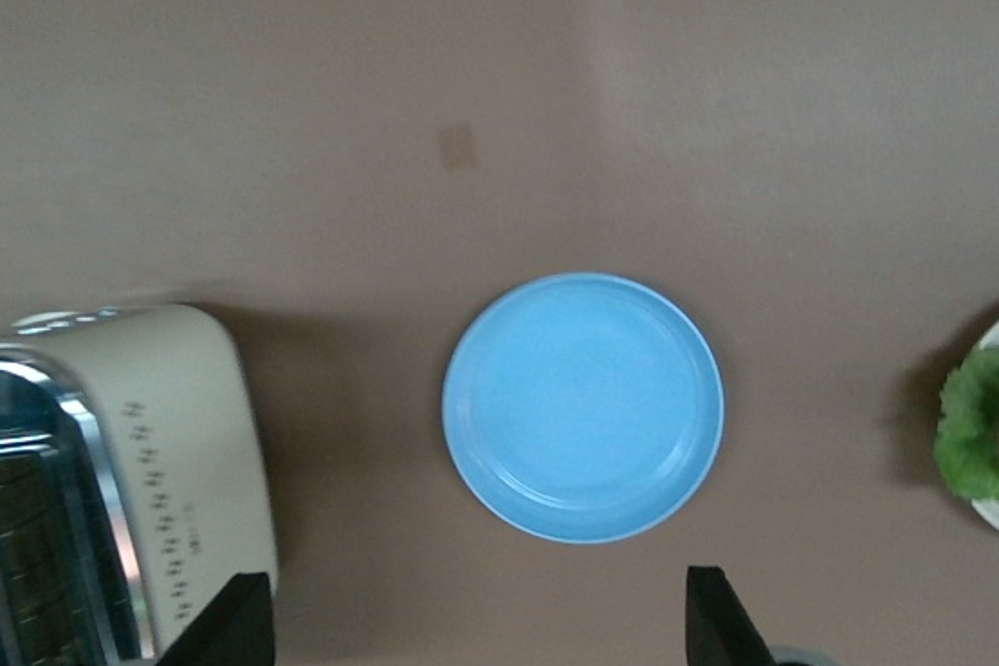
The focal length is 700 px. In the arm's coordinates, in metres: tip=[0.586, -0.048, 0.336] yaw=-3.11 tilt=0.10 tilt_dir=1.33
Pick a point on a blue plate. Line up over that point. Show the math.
Blue plate: at (581, 407)
Going straight down, the gripper lands at: (527, 319)
Gap right in the image ≈ 0.038 m
Gap up in the image ≈ -0.066 m
Image right, in the arm's axes = (cos(yaw), sin(yaw)) = (cos(-3.11), sin(-3.11)) = (-1.000, -0.032)
Image up, in the arm's axes = (-sin(yaw), cos(yaw)) = (0.032, -1.000)
Move = gap right × image right + gap up × image up = 0.038 × (-1.000, -0.032) + (-0.066) × (0.032, -1.000) = (-0.040, 0.065) m
Target = tip + move = (0.586, -0.048) + (-0.040, 0.065) = (0.546, 0.017) m
Distance to move = √((-0.040)² + 0.065²) = 0.076 m
Lined up before moving (within 0.02 m)? 0.076 ≥ 0.02, so no
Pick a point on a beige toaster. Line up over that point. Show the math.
Beige toaster: at (118, 484)
Going straight down, the gripper lands at: (527, 319)
Gap right in the image ≈ -0.203 m
Gap up in the image ≈ -0.051 m
Image right, in the arm's axes = (cos(yaw), sin(yaw)) = (cos(-3.11), sin(-3.11)) = (-1.000, -0.032)
Image up, in the arm's axes = (-sin(yaw), cos(yaw)) = (0.032, -1.000)
Move = gap right × image right + gap up × image up = -0.203 × (-1.000, -0.032) + (-0.051) × (0.032, -1.000) = (0.201, 0.057) m
Target = tip + move = (0.586, -0.048) + (0.201, 0.057) = (0.787, 0.009) m
Distance to move = √(0.201² + 0.057²) = 0.209 m
Lined up before moving (within 0.02 m)? 0.209 ≥ 0.02, so no
